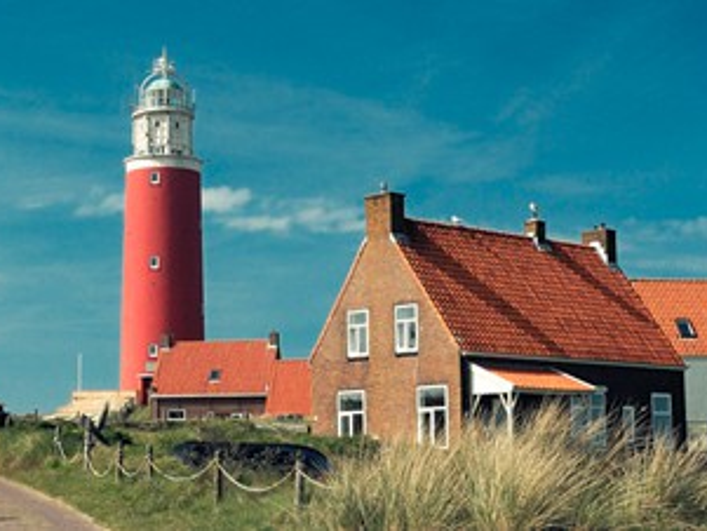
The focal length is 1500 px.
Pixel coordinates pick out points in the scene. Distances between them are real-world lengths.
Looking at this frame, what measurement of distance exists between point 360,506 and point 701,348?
33.0 metres

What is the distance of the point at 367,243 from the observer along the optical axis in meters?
34.0

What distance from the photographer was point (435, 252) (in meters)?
34.1

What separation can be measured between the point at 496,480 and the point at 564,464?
99cm

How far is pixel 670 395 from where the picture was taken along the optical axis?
3660 cm

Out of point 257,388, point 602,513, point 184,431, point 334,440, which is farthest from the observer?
point 257,388

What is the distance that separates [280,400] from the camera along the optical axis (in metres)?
54.5

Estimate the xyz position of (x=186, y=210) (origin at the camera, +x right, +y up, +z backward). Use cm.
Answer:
(-630, 209, -5639)

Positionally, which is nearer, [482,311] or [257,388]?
[482,311]

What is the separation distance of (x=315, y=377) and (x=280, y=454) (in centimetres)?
1160

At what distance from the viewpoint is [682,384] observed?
37.1m

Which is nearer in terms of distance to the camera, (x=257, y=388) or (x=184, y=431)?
(x=184, y=431)

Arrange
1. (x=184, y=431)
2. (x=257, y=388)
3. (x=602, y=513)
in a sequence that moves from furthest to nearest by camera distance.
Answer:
(x=257, y=388) > (x=184, y=431) > (x=602, y=513)

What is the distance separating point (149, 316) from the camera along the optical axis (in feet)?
185

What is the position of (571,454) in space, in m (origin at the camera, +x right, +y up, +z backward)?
(2.17, -1.89, -15.20)

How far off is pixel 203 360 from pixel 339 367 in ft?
75.9

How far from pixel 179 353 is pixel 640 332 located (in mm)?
23976

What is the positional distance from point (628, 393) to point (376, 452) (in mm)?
20226

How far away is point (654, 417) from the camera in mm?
35925

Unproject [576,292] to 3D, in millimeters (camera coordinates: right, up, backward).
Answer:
(5339, -649, -36658)

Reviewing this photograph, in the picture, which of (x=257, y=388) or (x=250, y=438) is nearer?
(x=250, y=438)

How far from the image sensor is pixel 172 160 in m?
56.3

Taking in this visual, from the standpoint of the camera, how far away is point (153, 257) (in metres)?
55.7
